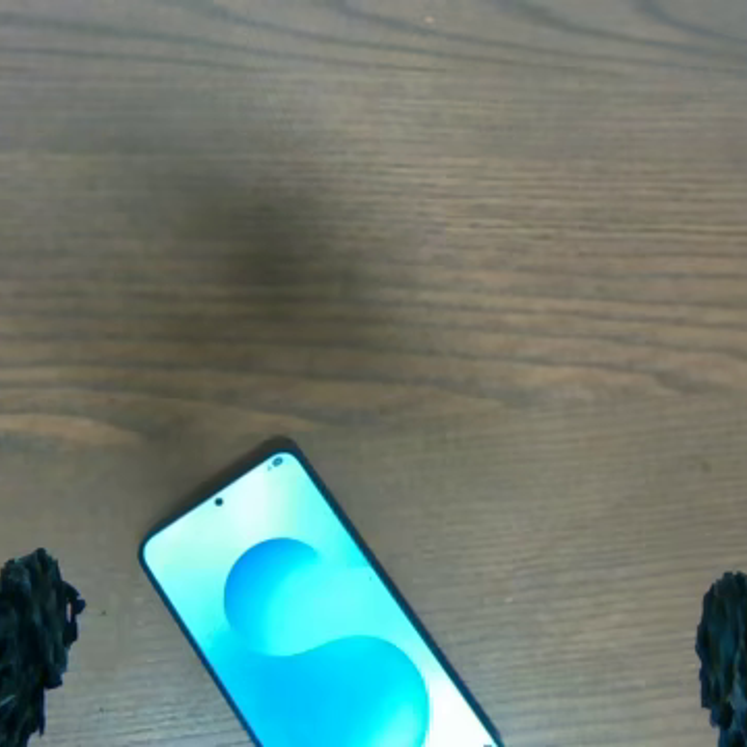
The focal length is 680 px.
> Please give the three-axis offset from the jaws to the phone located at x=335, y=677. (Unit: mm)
left 19 mm, then down 146 mm, then forward 110 mm
